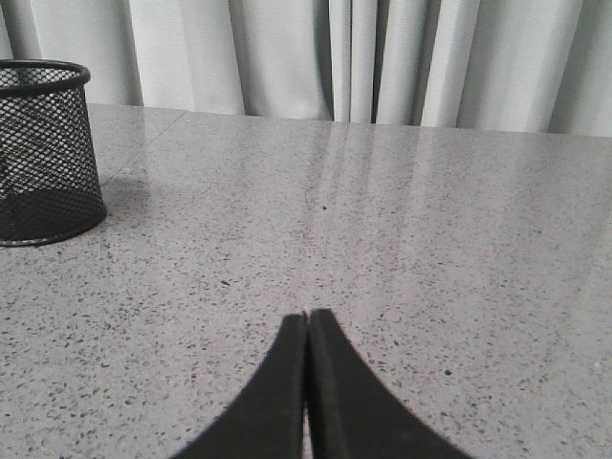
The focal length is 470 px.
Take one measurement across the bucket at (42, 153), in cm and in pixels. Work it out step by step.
Physical size ≈ 12.3 cm
Opposite edges: (53, 61), (53, 242)
Size in the image = 242 − 61 = 181 px
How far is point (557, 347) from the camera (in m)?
0.23
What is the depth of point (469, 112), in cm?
63.2
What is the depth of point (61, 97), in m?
0.27
